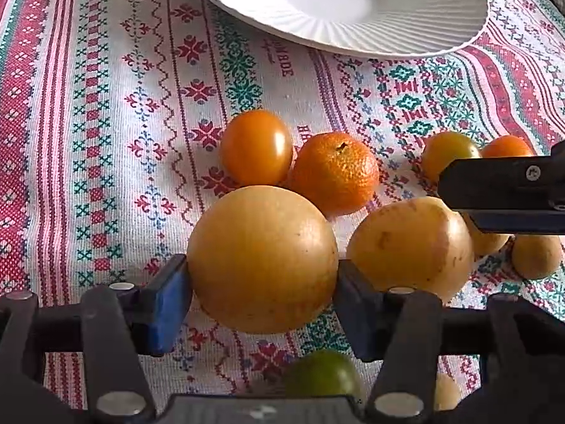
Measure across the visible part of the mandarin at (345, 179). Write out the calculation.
Physical span: about 3.8 cm
Edges: (301, 148), (372, 199)
Span in the image = sqrt((372 - 301)^2 + (199 - 148)^2) = 87 px
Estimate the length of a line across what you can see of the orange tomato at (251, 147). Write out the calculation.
Physical span: about 3.3 cm
Edges: (219, 149), (294, 146)
Span in the image = sqrt((294 - 219)^2 + (149 - 146)^2) = 75 px
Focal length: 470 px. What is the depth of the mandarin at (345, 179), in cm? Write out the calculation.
Distance = focal length * physical span / span in the image = 470 * 3.8 / 87 = 20.5 cm
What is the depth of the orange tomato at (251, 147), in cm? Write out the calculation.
Distance = focal length * physical span / span in the image = 470 * 3.3 / 75 = 20.7 cm
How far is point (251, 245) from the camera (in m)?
0.126
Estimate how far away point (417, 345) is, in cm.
7.7
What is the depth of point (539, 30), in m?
0.345
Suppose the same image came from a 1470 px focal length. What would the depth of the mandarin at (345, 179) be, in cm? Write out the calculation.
Distance = focal length * physical span / span in the image = 1470 * 3.8 / 87 = 64.2 cm
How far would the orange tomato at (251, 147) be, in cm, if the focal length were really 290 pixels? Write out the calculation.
Distance = focal length * physical span / span in the image = 290 * 3.3 / 75 = 12.8 cm
